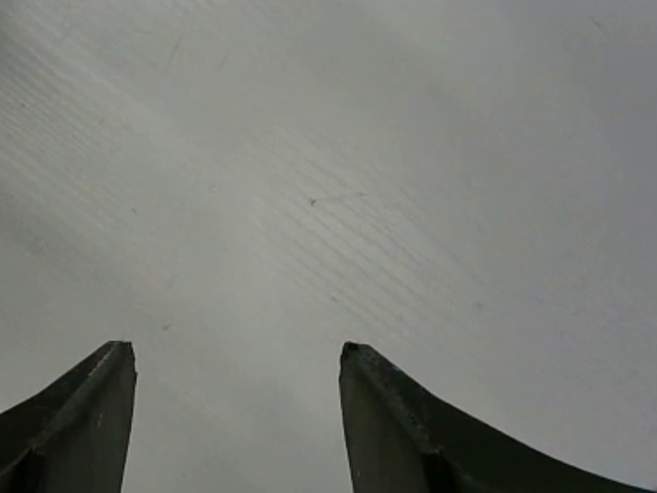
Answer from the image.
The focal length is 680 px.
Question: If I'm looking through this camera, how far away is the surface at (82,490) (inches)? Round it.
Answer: 4in, roughly.

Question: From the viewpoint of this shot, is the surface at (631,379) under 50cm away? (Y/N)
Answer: Y

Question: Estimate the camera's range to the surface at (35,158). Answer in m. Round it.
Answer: The camera is 0.22m from the surface at (35,158).

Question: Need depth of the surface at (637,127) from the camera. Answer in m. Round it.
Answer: It's 0.27m away.

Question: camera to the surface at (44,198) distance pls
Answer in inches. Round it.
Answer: Approximately 9in.

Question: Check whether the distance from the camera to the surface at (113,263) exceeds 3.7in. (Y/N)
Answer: Y

